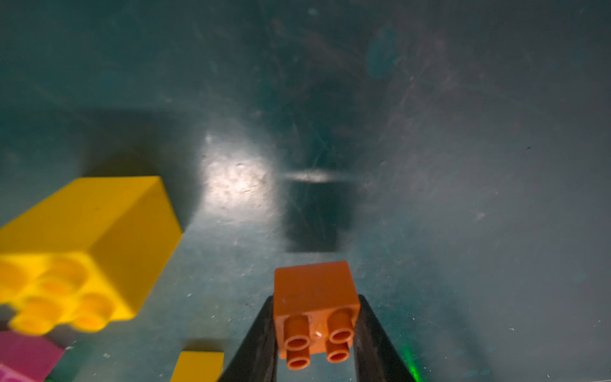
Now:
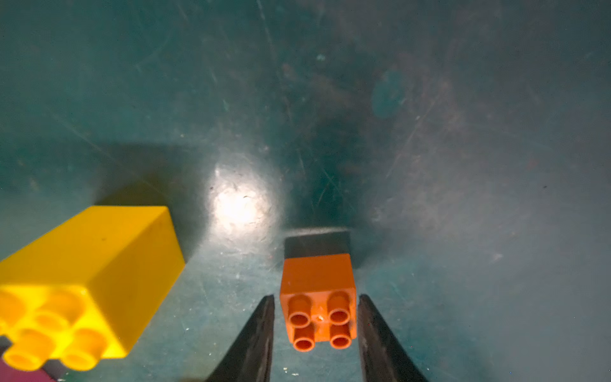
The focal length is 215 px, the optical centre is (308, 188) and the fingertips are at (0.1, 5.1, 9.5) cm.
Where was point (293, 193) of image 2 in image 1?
[287, 160]
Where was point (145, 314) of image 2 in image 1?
[149, 280]
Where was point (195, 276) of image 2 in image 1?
[194, 245]
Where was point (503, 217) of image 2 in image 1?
[488, 178]
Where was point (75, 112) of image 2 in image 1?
[48, 74]
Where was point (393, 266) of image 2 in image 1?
[384, 227]
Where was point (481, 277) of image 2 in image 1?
[465, 234]
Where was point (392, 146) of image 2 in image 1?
[386, 108]
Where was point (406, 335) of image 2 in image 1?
[394, 290]
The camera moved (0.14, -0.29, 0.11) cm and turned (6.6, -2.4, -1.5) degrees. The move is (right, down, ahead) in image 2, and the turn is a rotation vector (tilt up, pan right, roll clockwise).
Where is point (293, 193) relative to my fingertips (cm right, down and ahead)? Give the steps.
Same point in image 1: (287, 160)
Lens distortion: small
With the camera's turn undone = (287, 160) rotated by (-6.6, 2.4, 1.5) degrees = (297, 185)
Parallax in y = 185 - 193 = -8 px, too small to triangulate
Estimated depth: about 9.1 cm
Right of the camera = (x - centre x) * depth / focal length = (293 - 308) * 9.1 / 215 = -0.6 cm
Down from the camera = (y - centre y) * depth / focal length = (193 - 188) * 9.1 / 215 = 0.2 cm
From the fingertips = (right, down, depth) - fingertips = (-0.6, 0.2, 9.1) - (0.1, 5.1, 9.5) = (-0.7, -4.9, -0.4) cm
Between the fingers? no
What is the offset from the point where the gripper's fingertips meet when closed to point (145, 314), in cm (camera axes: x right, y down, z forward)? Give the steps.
Same point in image 1: (149, 280)
Lens distortion: small, but non-square pixels can throw off triangulation
Estimated depth: about 7.9 cm
Right of the camera: about -6.1 cm
Down from the camera: about 4.4 cm
From the fingertips = (right, down, depth) - fingertips = (-6.1, 4.4, 7.9) - (0.1, 5.1, 9.5) = (-6.2, -0.7, -1.6) cm
Between the fingers? no
